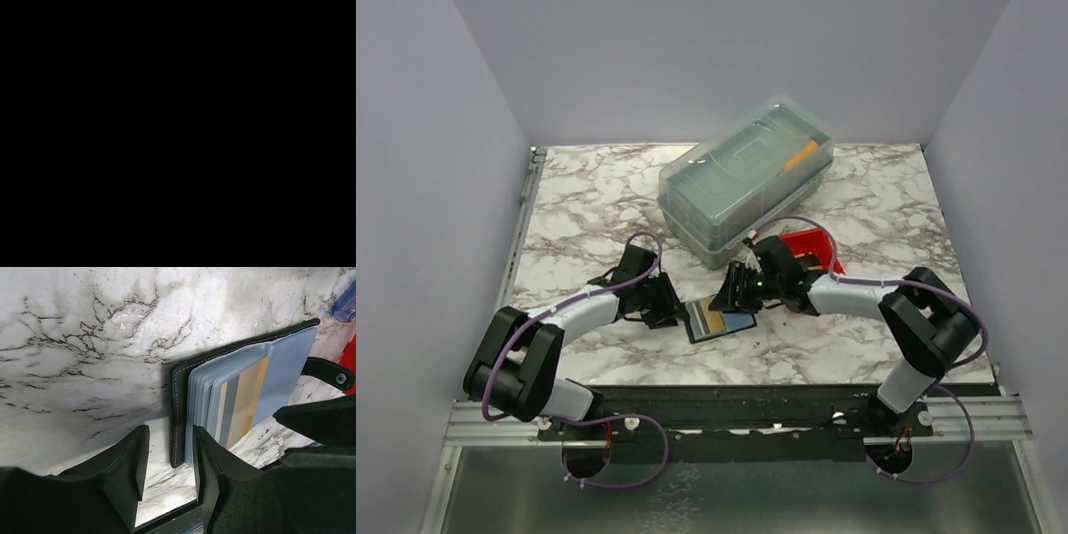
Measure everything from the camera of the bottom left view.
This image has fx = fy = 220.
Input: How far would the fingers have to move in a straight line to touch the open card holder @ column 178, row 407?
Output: 18 millimeters
